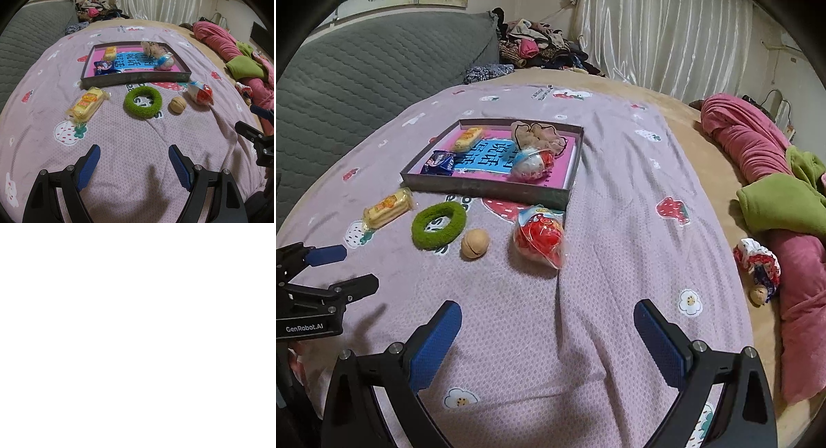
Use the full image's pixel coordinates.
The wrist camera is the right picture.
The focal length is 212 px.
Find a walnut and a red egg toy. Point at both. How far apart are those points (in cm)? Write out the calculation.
Walnut: pixel (474, 243), depth ~ 21.3 cm
Red egg toy: pixel (539, 236), depth ~ 19.3 cm
Difference across the image ~ 7.0 cm
Depth difference = 21.3 - 19.3 = 2.0 cm
Total distance = sqrt(difference across the image**2 + depth difference**2) = sqrt(7.0**2 + 2.0**2) = 7.3 cm
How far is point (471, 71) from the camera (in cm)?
92.6
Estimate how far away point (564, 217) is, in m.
0.283
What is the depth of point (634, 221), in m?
0.269
